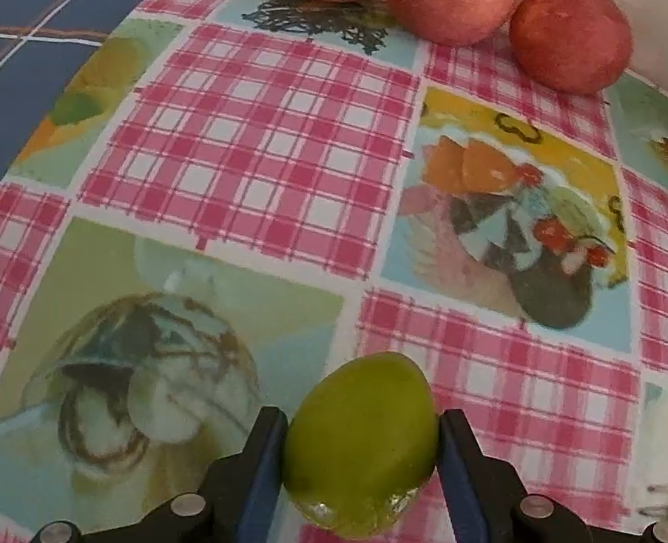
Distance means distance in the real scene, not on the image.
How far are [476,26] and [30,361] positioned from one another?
26.1 centimetres

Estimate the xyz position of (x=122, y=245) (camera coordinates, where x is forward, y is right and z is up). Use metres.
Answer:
(0.157, -0.079, 0.010)

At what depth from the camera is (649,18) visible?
24.3 centimetres

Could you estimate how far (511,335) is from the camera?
159mm

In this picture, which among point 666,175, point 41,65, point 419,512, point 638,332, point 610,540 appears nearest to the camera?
point 610,540

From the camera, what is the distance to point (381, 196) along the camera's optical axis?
17.6 centimetres

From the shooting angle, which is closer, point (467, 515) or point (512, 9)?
point (467, 515)

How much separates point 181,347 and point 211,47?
153mm

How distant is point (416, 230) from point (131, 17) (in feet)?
0.67

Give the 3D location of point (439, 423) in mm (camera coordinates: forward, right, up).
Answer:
(106, 26, -37)

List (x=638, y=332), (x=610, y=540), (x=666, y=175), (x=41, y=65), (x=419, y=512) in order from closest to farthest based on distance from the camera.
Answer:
(x=610, y=540) → (x=419, y=512) → (x=638, y=332) → (x=41, y=65) → (x=666, y=175)

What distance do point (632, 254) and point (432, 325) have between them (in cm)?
11.6

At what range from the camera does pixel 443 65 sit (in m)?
0.23

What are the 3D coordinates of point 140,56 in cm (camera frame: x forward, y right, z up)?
(20.0, -10.0, 11.1)

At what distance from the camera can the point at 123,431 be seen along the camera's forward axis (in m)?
0.13

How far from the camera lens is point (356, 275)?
161 mm

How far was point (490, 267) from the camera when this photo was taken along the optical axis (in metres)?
0.17

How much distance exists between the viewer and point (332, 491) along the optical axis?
3.58 inches

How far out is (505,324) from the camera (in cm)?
16.1

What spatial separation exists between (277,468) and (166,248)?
0.309 feet

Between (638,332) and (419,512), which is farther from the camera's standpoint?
(638,332)

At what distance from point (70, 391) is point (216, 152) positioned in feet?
0.35

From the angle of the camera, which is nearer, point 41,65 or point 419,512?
point 419,512
